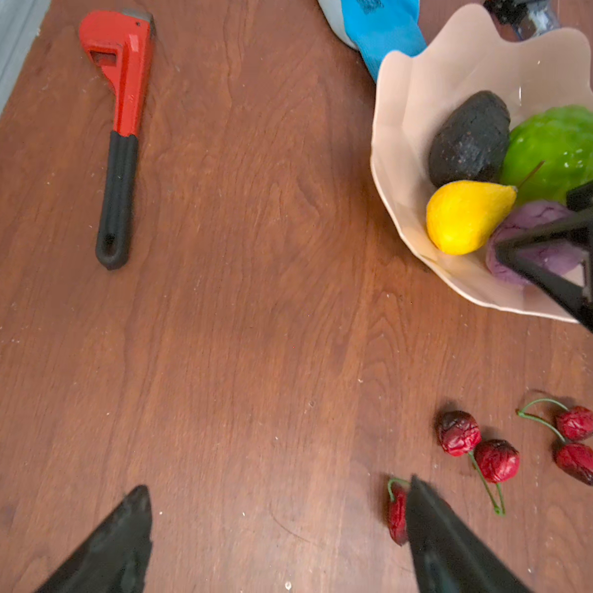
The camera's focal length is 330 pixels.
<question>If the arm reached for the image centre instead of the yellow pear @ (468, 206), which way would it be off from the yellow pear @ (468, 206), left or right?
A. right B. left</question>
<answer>B</answer>
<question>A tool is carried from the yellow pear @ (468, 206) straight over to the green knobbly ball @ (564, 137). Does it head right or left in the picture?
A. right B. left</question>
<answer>A</answer>
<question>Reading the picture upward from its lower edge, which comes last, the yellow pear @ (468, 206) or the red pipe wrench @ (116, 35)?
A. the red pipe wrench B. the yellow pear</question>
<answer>A</answer>
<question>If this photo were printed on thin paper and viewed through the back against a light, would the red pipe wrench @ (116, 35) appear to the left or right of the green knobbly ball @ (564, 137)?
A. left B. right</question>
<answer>B</answer>
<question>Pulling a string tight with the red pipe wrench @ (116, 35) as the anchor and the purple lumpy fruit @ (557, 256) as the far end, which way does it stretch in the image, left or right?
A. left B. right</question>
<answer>B</answer>
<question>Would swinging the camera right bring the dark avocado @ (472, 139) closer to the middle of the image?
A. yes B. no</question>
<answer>A</answer>
